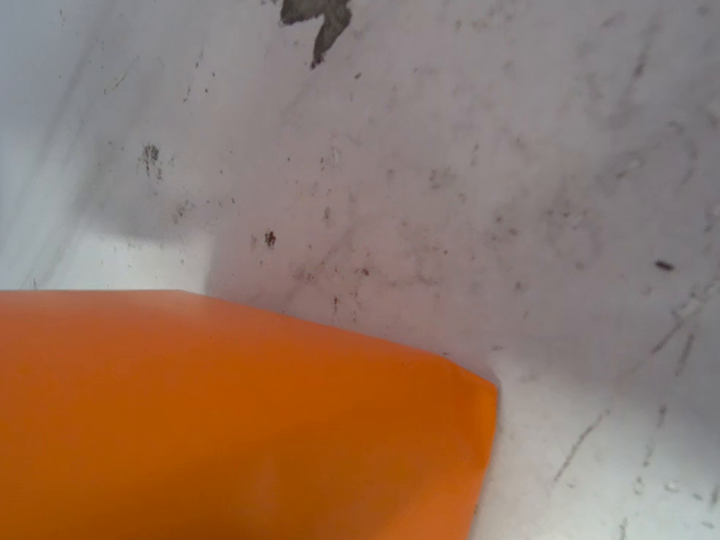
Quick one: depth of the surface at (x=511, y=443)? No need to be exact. 13 centimetres
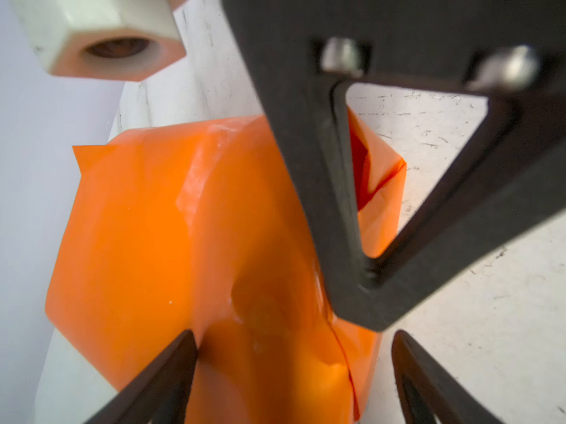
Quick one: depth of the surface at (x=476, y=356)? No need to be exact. 11 centimetres
